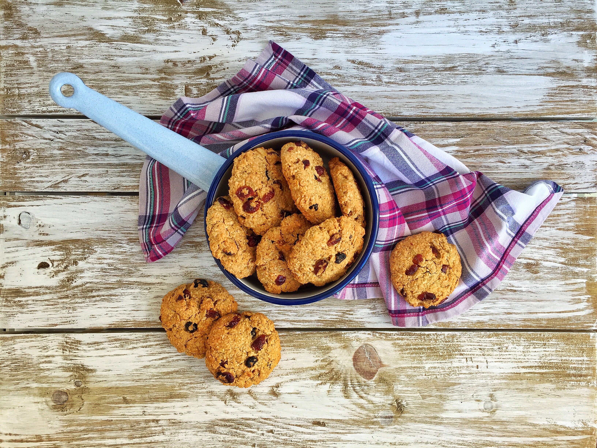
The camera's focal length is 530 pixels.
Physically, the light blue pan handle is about 6.8 inches in length.
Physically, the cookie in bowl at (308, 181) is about 2.8 inches in length.
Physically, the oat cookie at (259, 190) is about 2.8 inches in length.
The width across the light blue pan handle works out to 1.1 inches.
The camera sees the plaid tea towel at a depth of 20.3 inches.
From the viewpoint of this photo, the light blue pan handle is 19.1 inches away.
